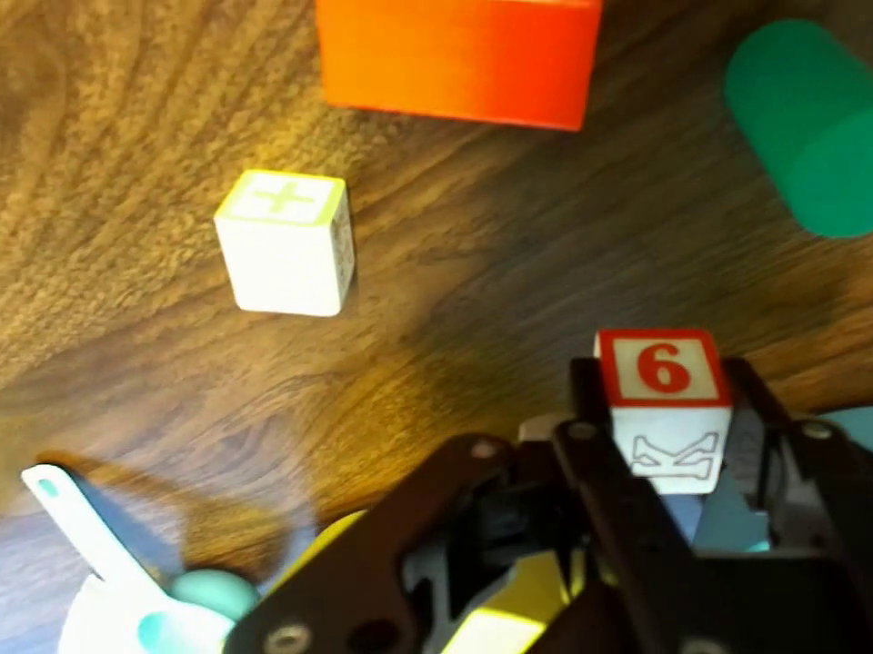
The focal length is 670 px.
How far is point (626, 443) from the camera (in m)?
0.158
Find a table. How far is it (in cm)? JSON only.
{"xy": [176, 362], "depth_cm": 24.8}
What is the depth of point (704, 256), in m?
0.216
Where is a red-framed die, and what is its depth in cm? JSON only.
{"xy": [667, 408], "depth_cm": 15.2}
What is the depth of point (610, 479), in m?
0.105
